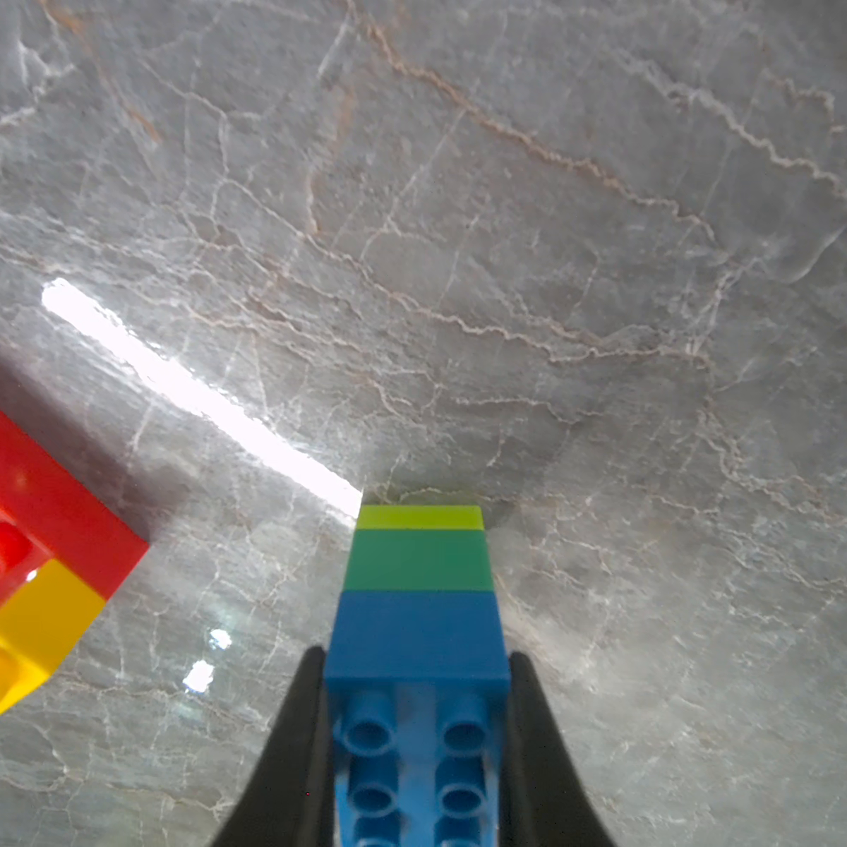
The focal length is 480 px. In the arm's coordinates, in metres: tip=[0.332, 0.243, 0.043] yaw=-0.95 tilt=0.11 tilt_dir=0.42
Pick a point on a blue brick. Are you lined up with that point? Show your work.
Blue brick: at (416, 631)
Spot straight below the gripper: (413, 682)
Error right in the picture: about 0.000 m
Error up in the picture: about 0.014 m
Picture right, in the arm's axes = (cos(yaw), sin(yaw)) = (cos(-0.95), sin(-0.95)) = (0.582, -0.813)
Picture up, in the arm's axes = (-sin(yaw), cos(yaw)) = (0.813, 0.582)
Move = error right * picture right + error up * picture up = 0.000 * (0.582, -0.813) + 0.014 * (0.813, 0.582) = (0.011, 0.008) m
Goal = tip + move = (0.332, 0.243) + (0.011, 0.008) = (0.343, 0.251) m
Length of the move = sqrt(0.011^2 + 0.008^2) = 0.014 m
Lined up (within 0.02 m)? 0.014 < 0.02, so yes
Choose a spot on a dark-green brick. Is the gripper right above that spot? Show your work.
Dark-green brick: at (416, 561)
Spot straight below the gripper: (413, 682)
Error right in the picture: about 0.000 m
Error up in the picture: about 0.016 m
Picture right, in the arm's axes = (cos(yaw), sin(yaw)) = (cos(-0.95), sin(-0.95)) = (0.582, -0.813)
Picture up, in the arm's axes = (-sin(yaw), cos(yaw)) = (0.813, 0.582)
Move = error right * picture right + error up * picture up = 0.000 * (0.582, -0.813) + 0.016 * (0.813, 0.582) = (0.013, 0.009) m
Goal = tip + move = (0.332, 0.243) + (0.013, 0.009) = (0.345, 0.252) m
Length of the move = sqrt(0.013^2 + 0.009^2) = 0.016 m
Lined up (within 0.02 m)? 0.016 < 0.02, so yes
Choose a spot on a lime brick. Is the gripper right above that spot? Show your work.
Lime brick: at (421, 517)
Spot straight below the gripper: (413, 682)
Error right in the picture: about 0.002 m
Error up in the picture: about 0.017 m
Picture right, in the arm's axes = (cos(yaw), sin(yaw)) = (cos(-0.95), sin(-0.95)) = (0.582, -0.813)
Picture up, in the arm's axes = (-sin(yaw), cos(yaw)) = (0.813, 0.582)
Move = error right * picture right + error up * picture up = 0.002 * (0.582, -0.813) + 0.017 * (0.813, 0.582) = (0.015, 0.008) m
Goal = tip + move = (0.332, 0.243) + (0.015, 0.008) = (0.347, 0.251) m
Length of the move = sqrt(0.015^2 + 0.008^2) = 0.017 m
Lined up (within 0.02 m)? 0.017 < 0.02, so yes
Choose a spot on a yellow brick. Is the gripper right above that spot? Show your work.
Yellow brick: at (16, 646)
Spot straight below the gripper: (413, 682)
Error right in the picture: about -0.079 m
Error up in the picture: about 0.006 m
Picture right, in the arm's axes = (cos(yaw), sin(yaw)) = (cos(-0.95), sin(-0.95)) = (0.582, -0.813)
Picture up, in the arm's axes = (-sin(yaw), cos(yaw)) = (0.813, 0.582)
Move = error right * picture right + error up * picture up = -0.079 * (0.582, -0.813) + 0.006 * (0.813, 0.582) = (-0.041, 0.068) m
Goal = tip + move = (0.332, 0.243) + (-0.041, 0.068) = (0.291, 0.311) m
Length of the move = sqrt((-0.041)^2 + 0.068^2) = 0.079 m
Lined up (within 0.02 m)? 0.079 >= 0.02, so no
